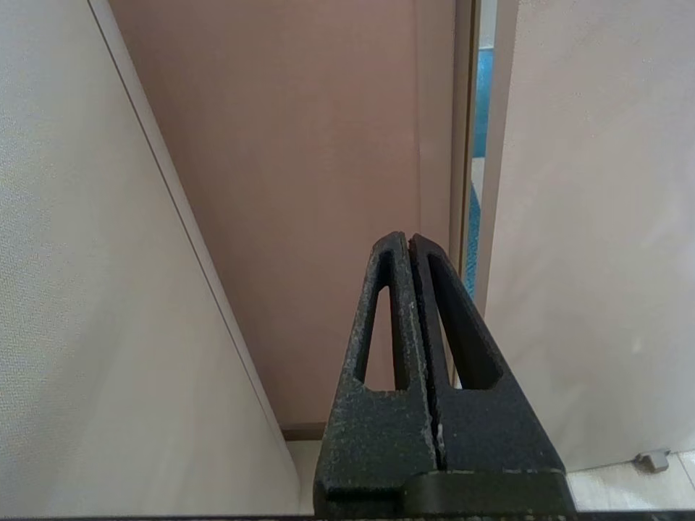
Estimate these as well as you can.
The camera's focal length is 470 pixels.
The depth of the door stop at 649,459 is 30 inches.
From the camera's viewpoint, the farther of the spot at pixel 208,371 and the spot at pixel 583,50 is the spot at pixel 208,371.
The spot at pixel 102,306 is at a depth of 14 inches.
